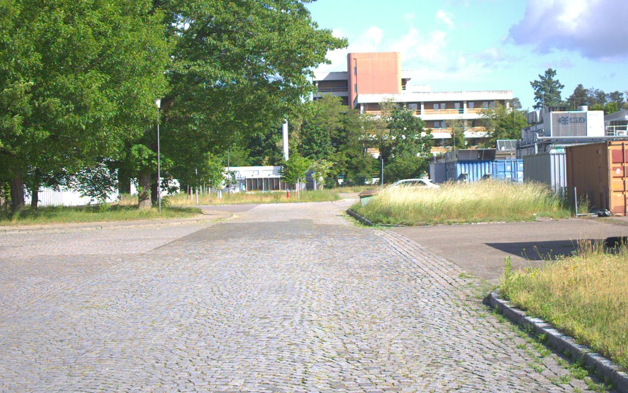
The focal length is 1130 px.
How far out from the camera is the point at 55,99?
39886 millimetres

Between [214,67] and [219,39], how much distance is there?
1327mm

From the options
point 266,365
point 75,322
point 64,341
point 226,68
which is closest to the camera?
point 266,365

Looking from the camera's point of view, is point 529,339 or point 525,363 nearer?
point 525,363

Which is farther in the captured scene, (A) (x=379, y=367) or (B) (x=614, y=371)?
(A) (x=379, y=367)

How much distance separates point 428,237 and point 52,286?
52.5ft

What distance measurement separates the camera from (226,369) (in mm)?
9214

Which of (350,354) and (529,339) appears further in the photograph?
(529,339)

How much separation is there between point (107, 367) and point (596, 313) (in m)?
4.84

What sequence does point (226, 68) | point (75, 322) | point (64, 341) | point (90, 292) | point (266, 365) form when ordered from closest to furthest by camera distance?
1. point (266, 365)
2. point (64, 341)
3. point (75, 322)
4. point (90, 292)
5. point (226, 68)

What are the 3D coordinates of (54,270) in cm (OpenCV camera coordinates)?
(-471, 133, 2051)

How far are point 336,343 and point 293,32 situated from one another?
156ft

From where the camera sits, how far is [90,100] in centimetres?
4010

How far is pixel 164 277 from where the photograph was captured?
18537mm

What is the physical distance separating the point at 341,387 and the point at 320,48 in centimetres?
4342

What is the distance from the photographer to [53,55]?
130ft

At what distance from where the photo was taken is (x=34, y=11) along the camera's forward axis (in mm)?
42429

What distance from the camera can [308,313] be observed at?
13.2 m

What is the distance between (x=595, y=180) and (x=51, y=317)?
31485 mm

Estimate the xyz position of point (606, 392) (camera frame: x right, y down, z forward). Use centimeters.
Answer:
(221, 146, 854)

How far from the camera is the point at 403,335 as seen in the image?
11509 mm

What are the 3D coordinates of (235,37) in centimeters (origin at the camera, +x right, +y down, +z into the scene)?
(-362, -726, 5219)

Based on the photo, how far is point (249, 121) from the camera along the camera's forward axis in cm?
5610
